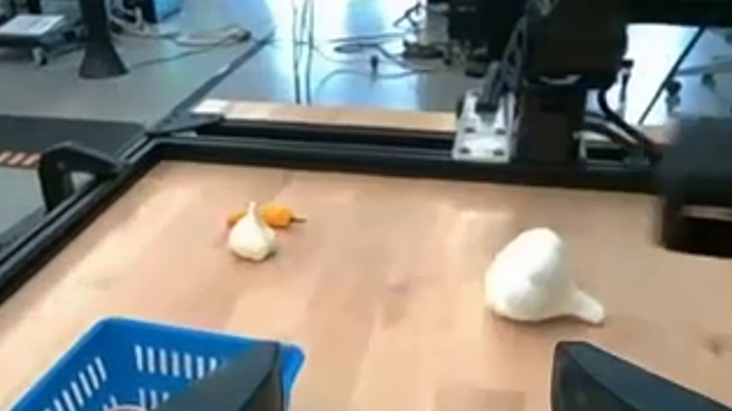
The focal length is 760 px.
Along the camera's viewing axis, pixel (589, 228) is 59.0 centimeters out.
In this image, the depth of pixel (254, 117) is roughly 78.9 centimeters.
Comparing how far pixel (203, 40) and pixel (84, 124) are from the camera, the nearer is pixel (84, 124).
